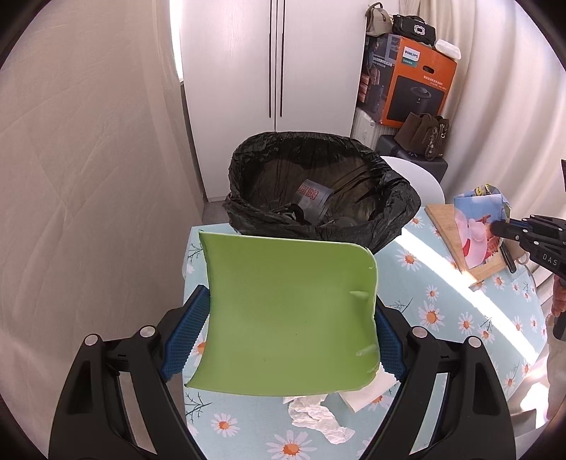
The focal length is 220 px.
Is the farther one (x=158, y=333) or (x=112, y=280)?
(x=112, y=280)

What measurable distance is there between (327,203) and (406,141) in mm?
884

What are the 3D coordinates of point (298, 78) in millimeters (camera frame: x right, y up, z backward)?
(89, 830, -986)

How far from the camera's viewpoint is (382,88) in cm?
87.4

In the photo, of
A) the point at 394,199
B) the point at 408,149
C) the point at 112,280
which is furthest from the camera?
the point at 408,149

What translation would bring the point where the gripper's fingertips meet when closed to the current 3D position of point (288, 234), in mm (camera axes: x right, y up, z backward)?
(6, 30, -86)

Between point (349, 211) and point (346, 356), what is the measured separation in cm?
33.7

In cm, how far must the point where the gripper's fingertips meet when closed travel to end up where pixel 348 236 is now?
11.5

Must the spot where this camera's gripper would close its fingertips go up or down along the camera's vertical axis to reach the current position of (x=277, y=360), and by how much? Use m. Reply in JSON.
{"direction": "down", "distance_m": 0.024}

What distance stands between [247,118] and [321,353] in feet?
4.190

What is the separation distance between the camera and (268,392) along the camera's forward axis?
74 mm

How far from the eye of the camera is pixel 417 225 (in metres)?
0.476

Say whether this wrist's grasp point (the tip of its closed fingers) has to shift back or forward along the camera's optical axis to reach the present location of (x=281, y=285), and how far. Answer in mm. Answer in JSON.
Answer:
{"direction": "back", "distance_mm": 26}

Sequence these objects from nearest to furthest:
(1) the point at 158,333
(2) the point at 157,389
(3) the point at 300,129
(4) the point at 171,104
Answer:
(2) the point at 157,389 → (1) the point at 158,333 → (4) the point at 171,104 → (3) the point at 300,129

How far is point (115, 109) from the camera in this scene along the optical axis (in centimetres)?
37.5

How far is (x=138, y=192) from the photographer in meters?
0.549

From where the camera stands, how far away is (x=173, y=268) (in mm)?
770

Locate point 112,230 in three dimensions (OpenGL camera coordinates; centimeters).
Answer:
(-40.9, 0.0, -40.7)

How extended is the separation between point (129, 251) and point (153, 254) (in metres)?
0.146

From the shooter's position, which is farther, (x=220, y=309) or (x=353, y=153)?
(x=353, y=153)

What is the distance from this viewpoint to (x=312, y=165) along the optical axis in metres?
0.412

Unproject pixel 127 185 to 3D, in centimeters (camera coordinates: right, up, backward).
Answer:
(-42.9, 12.4, -48.1)

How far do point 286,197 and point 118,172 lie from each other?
44.3 centimetres

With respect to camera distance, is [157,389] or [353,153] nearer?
[157,389]

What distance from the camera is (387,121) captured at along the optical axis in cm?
97.4

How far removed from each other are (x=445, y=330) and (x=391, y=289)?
6.01 inches

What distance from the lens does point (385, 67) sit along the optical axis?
789mm
